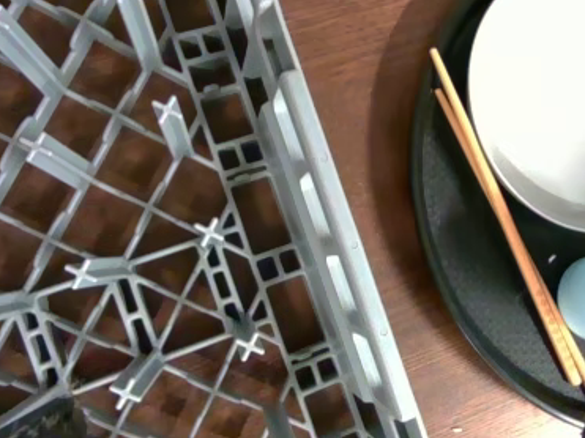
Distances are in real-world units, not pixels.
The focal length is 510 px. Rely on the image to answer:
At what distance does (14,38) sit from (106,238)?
0.11m

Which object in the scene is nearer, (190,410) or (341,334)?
(341,334)

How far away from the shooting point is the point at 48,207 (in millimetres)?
299

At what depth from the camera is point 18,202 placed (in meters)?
0.30

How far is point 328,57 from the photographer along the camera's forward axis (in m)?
0.33

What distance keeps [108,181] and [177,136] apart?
7.6cm

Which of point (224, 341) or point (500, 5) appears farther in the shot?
point (500, 5)

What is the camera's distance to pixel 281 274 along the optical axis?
29.9 cm

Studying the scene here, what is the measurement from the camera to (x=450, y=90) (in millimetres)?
310

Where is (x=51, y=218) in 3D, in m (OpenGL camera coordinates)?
(-0.134, 0.000, -0.298)

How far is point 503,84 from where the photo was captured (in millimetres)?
341

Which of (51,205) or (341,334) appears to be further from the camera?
(51,205)

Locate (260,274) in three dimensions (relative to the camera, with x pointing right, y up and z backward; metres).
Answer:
(-0.018, -0.033, -0.300)

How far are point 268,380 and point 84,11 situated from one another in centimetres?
24.1

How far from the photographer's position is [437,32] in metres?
0.34

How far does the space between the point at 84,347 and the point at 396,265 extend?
188mm

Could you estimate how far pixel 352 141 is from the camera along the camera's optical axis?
32.9 centimetres

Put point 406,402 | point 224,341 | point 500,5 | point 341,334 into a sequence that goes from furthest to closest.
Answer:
point 500,5
point 224,341
point 341,334
point 406,402

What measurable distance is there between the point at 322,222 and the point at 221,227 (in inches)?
2.88

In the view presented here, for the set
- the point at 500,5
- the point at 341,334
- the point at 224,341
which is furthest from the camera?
the point at 500,5

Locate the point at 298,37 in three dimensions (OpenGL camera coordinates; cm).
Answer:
(0.5, 11.5, -33.1)

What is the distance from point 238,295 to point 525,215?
19.8 cm

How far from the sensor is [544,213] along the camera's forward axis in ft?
1.04
